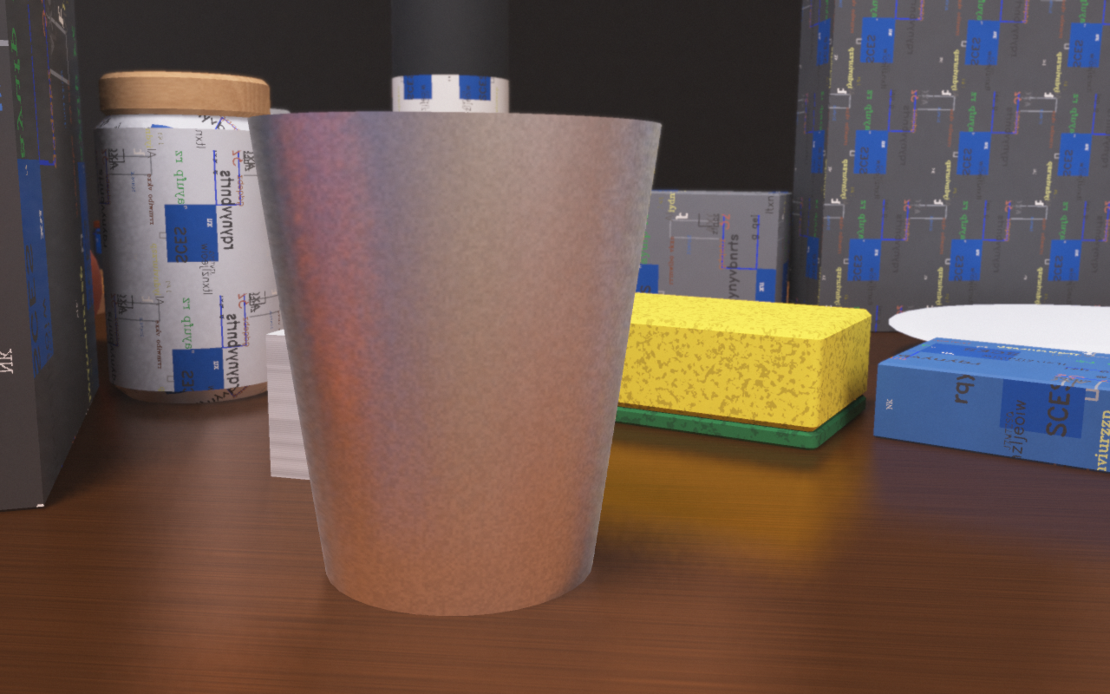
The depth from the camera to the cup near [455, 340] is 7.5 inches.
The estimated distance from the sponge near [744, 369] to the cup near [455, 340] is 6.7 inches.
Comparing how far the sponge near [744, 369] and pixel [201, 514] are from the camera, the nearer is pixel [201, 514].
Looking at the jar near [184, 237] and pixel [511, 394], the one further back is the jar near [184, 237].
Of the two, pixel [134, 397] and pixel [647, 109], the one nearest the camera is pixel [134, 397].
